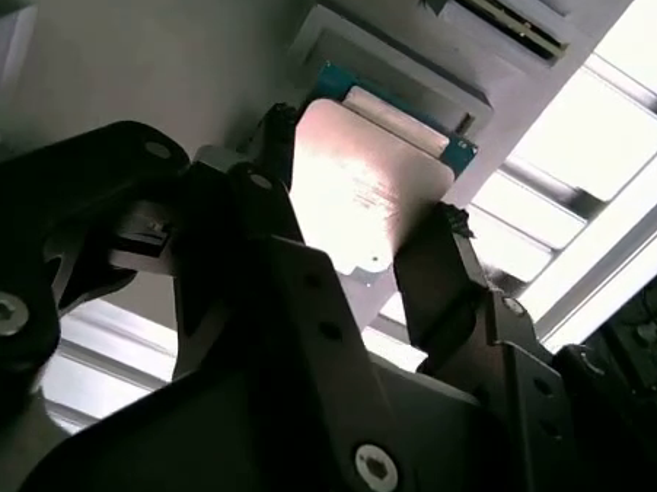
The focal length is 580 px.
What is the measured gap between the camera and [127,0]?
6.13 inches

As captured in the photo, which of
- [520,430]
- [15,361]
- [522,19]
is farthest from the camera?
[522,19]

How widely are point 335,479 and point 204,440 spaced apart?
0.053 ft

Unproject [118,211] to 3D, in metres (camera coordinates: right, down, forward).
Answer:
(-0.036, -0.006, 0.097)

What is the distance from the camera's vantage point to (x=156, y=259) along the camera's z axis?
4.16 inches

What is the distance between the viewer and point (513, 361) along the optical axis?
9.7 centimetres

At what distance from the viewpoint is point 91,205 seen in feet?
0.289

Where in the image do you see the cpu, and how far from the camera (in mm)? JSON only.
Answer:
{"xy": [369, 178], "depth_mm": 144}

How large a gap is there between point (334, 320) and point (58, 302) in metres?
0.047

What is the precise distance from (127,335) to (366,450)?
0.192m

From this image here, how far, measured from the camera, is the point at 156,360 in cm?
24.3

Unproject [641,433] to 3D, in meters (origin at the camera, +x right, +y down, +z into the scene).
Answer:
(0.050, 0.030, 0.093)

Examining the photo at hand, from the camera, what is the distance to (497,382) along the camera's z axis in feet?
0.310

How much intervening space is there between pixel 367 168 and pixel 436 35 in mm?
47

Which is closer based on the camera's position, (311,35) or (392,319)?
(311,35)

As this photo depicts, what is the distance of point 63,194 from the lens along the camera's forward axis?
8.5cm

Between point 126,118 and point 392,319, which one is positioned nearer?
point 126,118

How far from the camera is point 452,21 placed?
0.444 ft
